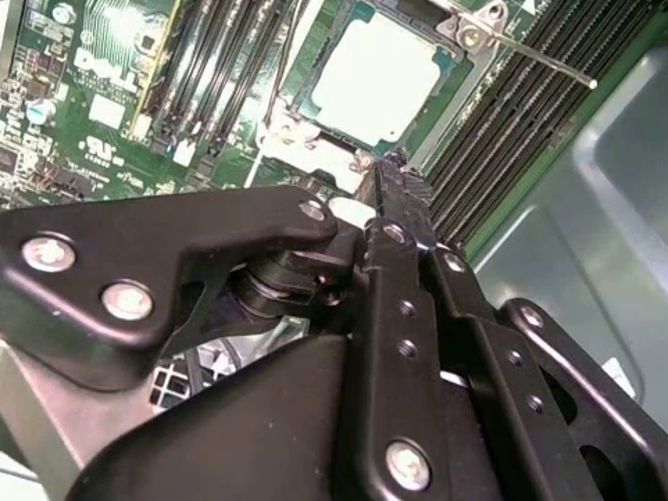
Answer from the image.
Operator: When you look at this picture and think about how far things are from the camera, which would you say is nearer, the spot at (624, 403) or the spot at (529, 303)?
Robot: The spot at (624, 403).
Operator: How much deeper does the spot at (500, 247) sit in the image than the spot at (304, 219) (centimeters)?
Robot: 15.6 centimetres.
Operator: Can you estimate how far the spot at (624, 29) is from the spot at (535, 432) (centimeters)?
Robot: 19.2 centimetres.
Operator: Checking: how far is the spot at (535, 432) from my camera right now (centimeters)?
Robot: 7.8 centimetres.
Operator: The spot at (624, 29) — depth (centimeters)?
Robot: 20.8 centimetres.
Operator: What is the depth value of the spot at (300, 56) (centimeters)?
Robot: 22.0 centimetres.
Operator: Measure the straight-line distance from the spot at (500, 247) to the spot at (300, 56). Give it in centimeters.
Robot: 13.0 centimetres.
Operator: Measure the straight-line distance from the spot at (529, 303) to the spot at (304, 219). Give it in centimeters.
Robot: 5.6 centimetres.
